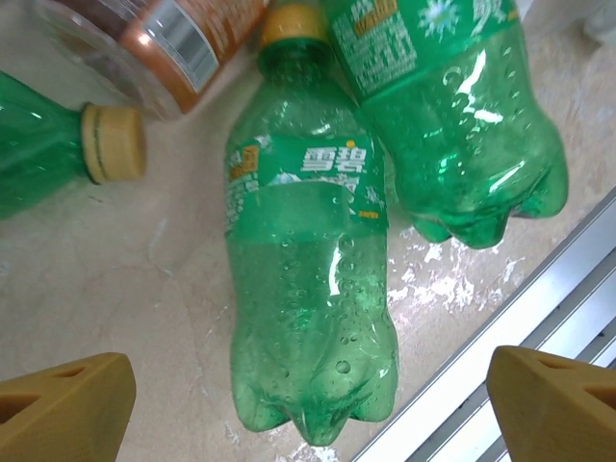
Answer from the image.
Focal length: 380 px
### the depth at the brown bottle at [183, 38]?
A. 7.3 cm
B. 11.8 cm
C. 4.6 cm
B.

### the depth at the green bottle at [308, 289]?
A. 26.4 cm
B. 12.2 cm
B.

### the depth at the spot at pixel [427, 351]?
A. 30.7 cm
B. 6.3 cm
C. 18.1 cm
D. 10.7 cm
C.

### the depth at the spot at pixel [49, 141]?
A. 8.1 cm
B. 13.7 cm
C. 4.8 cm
B.

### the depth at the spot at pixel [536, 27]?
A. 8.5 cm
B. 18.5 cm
B.

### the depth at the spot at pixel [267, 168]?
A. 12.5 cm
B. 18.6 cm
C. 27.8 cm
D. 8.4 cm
A.

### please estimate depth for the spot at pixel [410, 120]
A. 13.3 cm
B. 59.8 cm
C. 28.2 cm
A.

